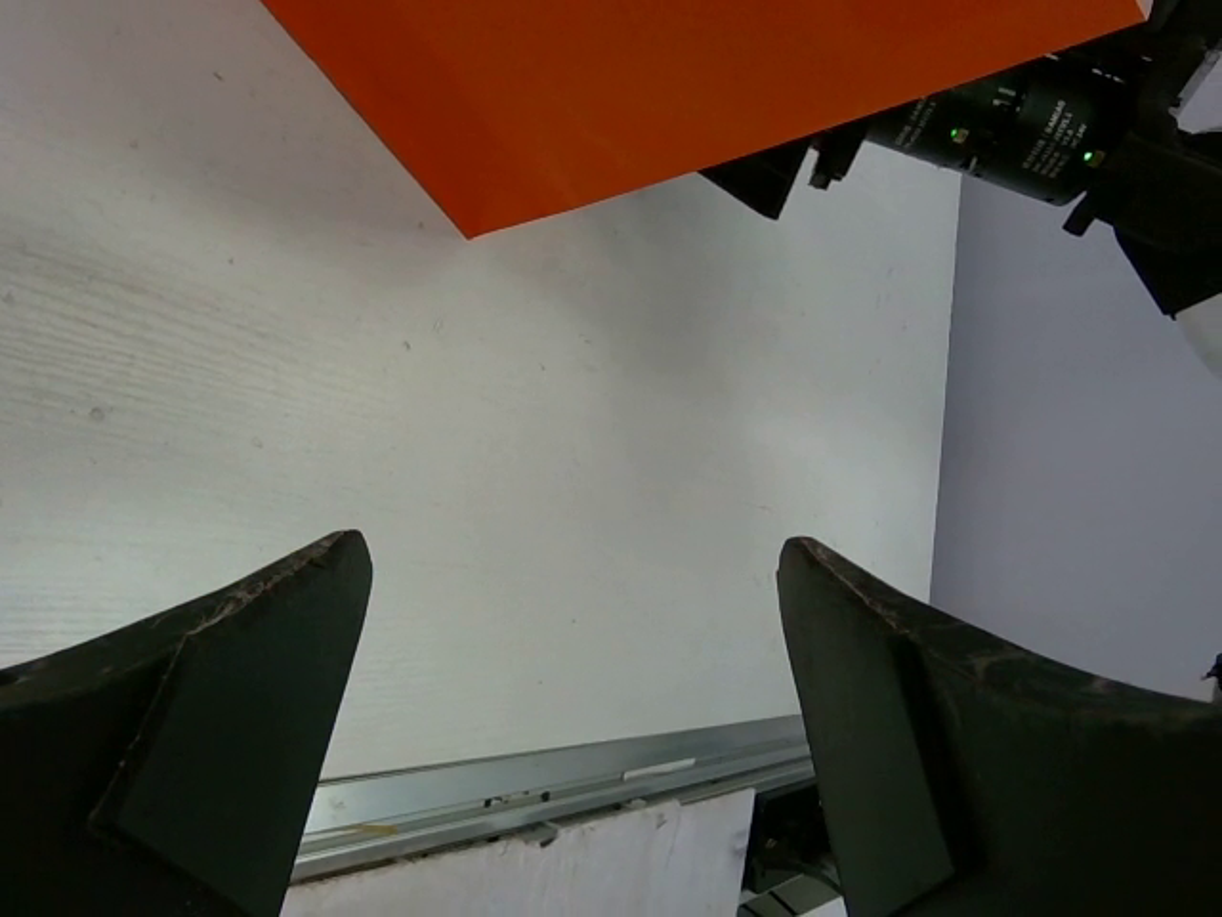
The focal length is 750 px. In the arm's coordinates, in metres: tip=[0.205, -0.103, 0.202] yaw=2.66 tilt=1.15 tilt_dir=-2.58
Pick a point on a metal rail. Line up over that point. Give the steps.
Metal rail: at (573, 784)
Where the gripper would land: (204, 516)
Error right in the picture ≈ 0.199 m
Error up in the picture ≈ -0.157 m
Picture right, in the arm's axes = (cos(yaw), sin(yaw)) = (cos(2.66), sin(2.66)) = (-0.886, 0.463)
Picture up, in the arm's axes = (-sin(yaw), cos(yaw)) = (-0.463, -0.886)
Move = error right × picture right + error up × picture up = 0.199 × (-0.886, 0.463) + (-0.157) × (-0.463, -0.886) = (-0.104, 0.231) m
New position = tip + move = (0.205, -0.103) + (-0.104, 0.231) = (0.101, 0.128) m
Length of the move = √((-0.104)² + 0.231²) = 0.253 m
Lined up already (within 0.02 m)? 0.253 ≥ 0.02, so no
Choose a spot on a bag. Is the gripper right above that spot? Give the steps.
Bag: at (669, 77)
Where the gripper would land: (204, 516)
Error right in the picture ≈ 0.082 m
Error up in the picture ≈ 0.143 m
Picture right, in the arm's axes = (cos(yaw), sin(yaw)) = (cos(2.66), sin(2.66)) = (-0.886, 0.463)
Picture up, in the arm's axes = (-sin(yaw), cos(yaw)) = (-0.463, -0.886)
Move = error right × picture right + error up × picture up = 0.082 × (-0.886, 0.463) + 0.143 × (-0.463, -0.886) = (-0.139, -0.089) m
New position = tip + move = (0.205, -0.103) + (-0.139, -0.089) = (0.066, -0.192) m
Length of the move = √((-0.139)² + (-0.089)²) = 0.165 m
Lined up (within 0.02 m)? 0.165 ≥ 0.02, so no
